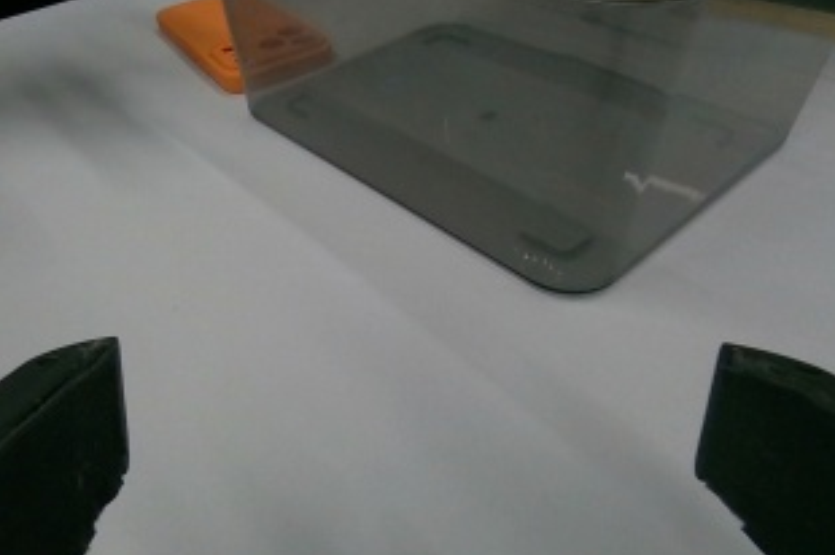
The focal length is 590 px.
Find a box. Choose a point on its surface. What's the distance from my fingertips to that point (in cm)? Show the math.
Where the fingertips would meet: pixel (398, 346), depth: about 11.2 cm
Box: pixel (591, 71), depth: about 15.5 cm
Forward = object depth - fingertip depth = 15.5 - 11.2 = 4.3 cm
Right of the fingertips: about 5.5 cm
Down from the fingertips: about -7.1 cm
Total distance = sqrt(forward^2 + right^2 + down^2) = sqrt(4.3^2 + 5.5^2 + (-7.1)^2) = 10.0 cm
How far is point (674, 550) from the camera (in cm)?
14.5
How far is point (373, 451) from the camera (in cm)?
17.3
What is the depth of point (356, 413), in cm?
18.3
